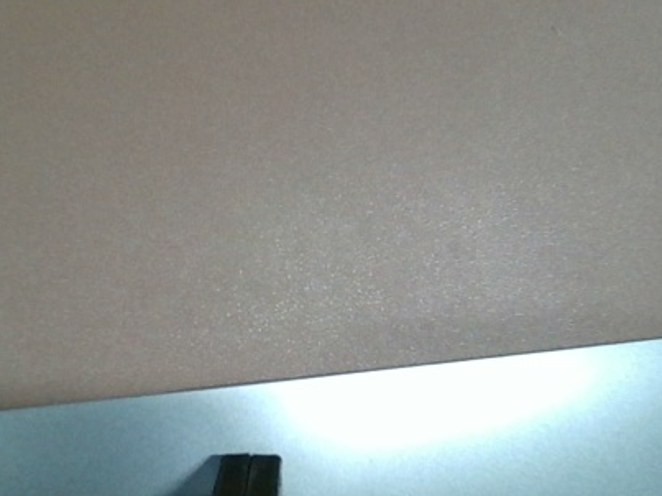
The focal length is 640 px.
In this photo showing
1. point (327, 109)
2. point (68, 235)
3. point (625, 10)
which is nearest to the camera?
point (68, 235)

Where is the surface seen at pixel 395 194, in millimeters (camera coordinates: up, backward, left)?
(16, -195, -19)

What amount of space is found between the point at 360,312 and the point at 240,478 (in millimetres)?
61

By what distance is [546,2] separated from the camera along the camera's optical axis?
21.8 cm

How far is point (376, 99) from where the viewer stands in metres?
0.199

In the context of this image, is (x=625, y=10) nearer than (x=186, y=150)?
No

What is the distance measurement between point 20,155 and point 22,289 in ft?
0.124

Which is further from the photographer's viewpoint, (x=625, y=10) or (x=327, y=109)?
(x=625, y=10)

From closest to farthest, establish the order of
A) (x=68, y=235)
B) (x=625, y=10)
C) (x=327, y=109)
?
(x=68, y=235)
(x=327, y=109)
(x=625, y=10)

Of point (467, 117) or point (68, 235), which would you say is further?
point (467, 117)

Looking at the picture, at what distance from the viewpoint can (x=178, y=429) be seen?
0.164 m

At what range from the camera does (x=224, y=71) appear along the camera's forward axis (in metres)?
0.190

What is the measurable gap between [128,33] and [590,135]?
0.149m

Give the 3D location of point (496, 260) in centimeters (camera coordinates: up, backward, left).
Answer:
(-0.4, -19.8, -5.0)

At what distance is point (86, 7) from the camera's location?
18.4cm

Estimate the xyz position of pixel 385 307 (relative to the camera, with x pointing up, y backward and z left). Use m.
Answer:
(-0.018, -0.188, -0.016)

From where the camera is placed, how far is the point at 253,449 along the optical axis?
167 millimetres

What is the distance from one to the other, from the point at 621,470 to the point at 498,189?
9.0 centimetres

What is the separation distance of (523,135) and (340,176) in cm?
6.2

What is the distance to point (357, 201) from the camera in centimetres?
19.2

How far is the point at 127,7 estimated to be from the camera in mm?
186

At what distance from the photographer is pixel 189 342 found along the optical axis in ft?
0.571

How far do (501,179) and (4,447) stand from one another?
161 millimetres
